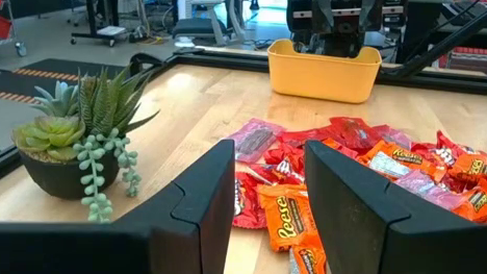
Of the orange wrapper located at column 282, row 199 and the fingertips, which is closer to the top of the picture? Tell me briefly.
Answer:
The fingertips are nearer the top of the picture than the orange wrapper located at column 282, row 199.
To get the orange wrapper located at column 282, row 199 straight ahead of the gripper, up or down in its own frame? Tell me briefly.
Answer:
The gripper should go down.
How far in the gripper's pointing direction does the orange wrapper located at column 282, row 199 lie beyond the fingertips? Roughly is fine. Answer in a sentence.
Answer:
Along the gripper's pointing direction, the orange wrapper located at column 282, row 199 lies ahead of the fingertips by 7 inches.
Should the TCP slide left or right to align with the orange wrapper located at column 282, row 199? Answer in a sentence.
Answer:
To reach the orange wrapper located at column 282, row 199, the hand has to go right.
